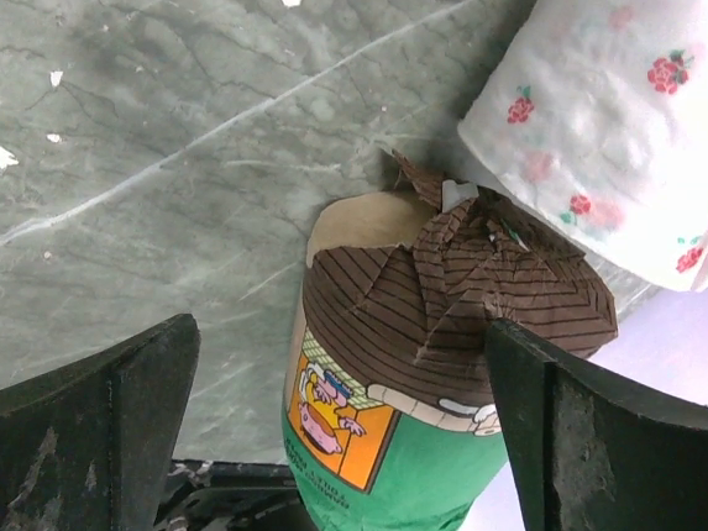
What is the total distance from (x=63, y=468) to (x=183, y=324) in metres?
0.057

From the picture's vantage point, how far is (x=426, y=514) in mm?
211

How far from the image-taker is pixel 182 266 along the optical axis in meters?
0.191

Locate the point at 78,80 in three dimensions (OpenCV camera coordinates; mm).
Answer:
(-75, -50, 132)

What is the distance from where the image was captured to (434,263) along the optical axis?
161mm

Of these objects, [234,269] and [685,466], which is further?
[234,269]

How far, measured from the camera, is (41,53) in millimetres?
124

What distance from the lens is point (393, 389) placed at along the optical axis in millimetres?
160

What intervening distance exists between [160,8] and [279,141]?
0.184 feet

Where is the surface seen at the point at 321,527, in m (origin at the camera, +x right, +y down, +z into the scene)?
(-0.015, 0.123, 0.227)

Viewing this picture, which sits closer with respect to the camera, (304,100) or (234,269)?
(304,100)

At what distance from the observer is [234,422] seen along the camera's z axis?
0.288m

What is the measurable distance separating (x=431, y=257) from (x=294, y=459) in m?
0.124

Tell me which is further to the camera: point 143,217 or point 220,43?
point 143,217

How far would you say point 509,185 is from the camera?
0.152m

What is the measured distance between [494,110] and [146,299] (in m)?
0.149

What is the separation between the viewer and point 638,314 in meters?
0.544

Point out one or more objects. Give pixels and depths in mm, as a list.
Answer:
- green roll (413, 380): 156 mm
